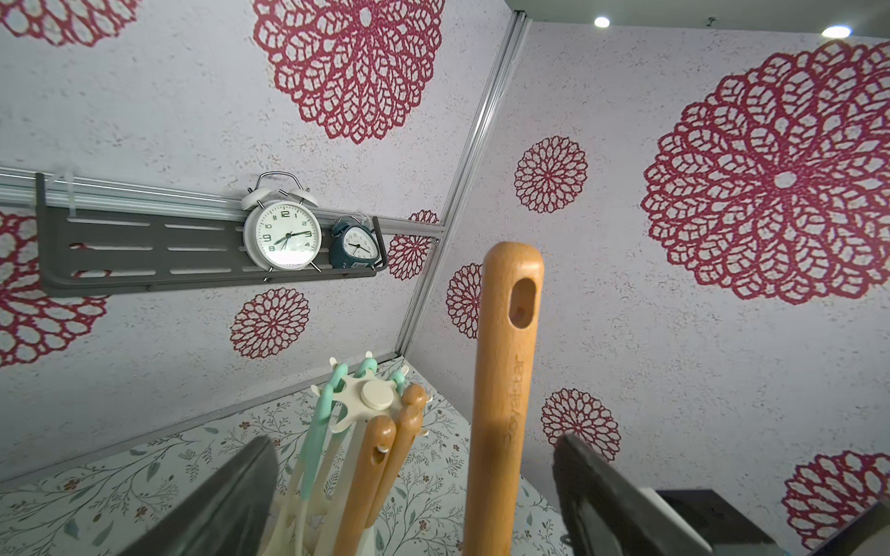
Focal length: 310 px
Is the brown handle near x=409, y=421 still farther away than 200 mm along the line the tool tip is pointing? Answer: no
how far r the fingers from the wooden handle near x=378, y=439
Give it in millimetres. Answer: The gap from the gripper tips to the wooden handle near x=378, y=439 is around 134 mm.
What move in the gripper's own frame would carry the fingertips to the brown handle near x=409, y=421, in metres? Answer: The fingertips will meet the brown handle near x=409, y=421 after a gripper-frame move of 0.010 m to the left, 0.106 m down and 0.097 m forward.
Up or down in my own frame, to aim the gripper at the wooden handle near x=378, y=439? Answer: To aim directly at the wooden handle near x=378, y=439, the end effector must shift, in its own frame, down.
